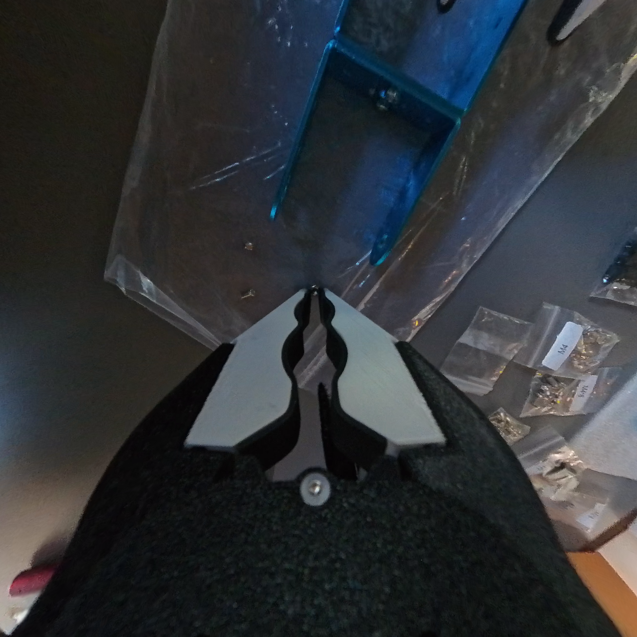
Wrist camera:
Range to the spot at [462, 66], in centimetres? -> 11.4 cm.
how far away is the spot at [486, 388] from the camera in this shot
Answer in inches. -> 7.3 in.
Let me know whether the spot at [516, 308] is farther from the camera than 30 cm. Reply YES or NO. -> NO.
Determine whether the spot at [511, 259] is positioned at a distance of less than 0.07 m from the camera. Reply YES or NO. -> NO.
